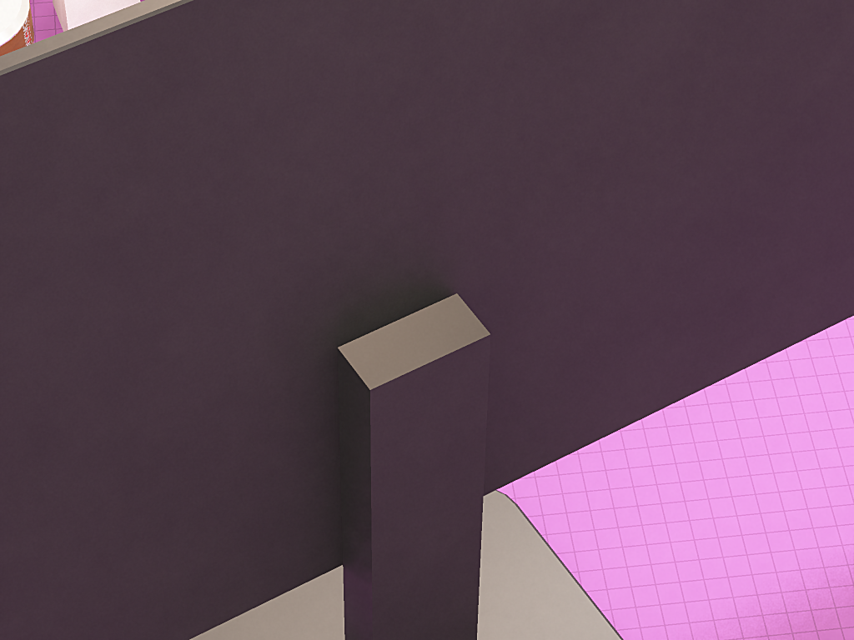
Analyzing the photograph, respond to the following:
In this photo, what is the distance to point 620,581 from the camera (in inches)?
50.07

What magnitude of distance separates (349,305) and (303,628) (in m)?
0.295

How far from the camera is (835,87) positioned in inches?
42.21

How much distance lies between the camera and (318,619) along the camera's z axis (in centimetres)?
124.3

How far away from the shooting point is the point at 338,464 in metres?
1.061

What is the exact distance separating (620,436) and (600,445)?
12mm

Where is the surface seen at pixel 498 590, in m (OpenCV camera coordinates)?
(0.035, 0.132, 1.255)

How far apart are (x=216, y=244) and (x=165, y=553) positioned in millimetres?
170

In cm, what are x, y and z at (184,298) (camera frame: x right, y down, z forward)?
(-8.8, -0.8, 93.3)

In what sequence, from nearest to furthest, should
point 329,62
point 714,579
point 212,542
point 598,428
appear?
point 329,62, point 212,542, point 598,428, point 714,579

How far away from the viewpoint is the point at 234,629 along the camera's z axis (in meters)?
1.239

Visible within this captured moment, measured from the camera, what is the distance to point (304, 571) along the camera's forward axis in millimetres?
1103

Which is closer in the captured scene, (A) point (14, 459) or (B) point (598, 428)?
(A) point (14, 459)

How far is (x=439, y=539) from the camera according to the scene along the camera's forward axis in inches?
43.00

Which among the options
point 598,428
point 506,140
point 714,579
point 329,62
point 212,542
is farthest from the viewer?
point 714,579

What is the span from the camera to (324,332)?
0.994 meters

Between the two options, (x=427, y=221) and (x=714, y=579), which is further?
(x=714, y=579)

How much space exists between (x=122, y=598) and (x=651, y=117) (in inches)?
11.37

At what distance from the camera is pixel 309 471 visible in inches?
41.46

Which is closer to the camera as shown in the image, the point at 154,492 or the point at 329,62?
the point at 329,62

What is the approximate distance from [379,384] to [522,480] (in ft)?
1.094

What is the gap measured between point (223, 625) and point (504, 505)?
0.511 ft

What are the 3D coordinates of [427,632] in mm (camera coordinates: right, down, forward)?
(0, 139, 1141)
